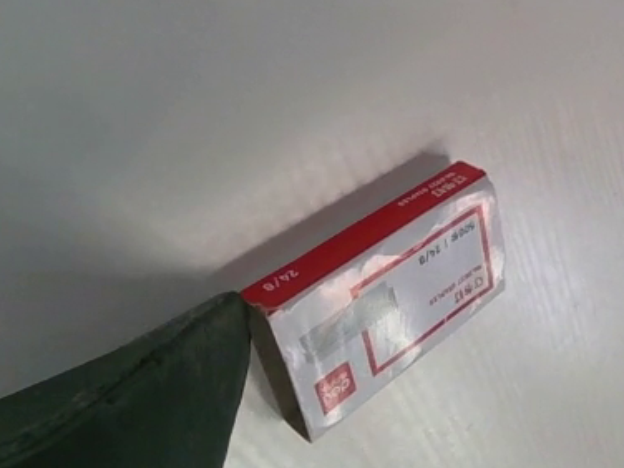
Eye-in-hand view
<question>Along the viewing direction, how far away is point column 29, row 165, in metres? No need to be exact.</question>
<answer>Point column 29, row 165 sits about 0.13 m away.</answer>
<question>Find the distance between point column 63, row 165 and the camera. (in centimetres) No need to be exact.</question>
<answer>It's roughly 13 cm from the lens.</answer>
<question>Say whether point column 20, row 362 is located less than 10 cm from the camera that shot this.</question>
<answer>no</answer>
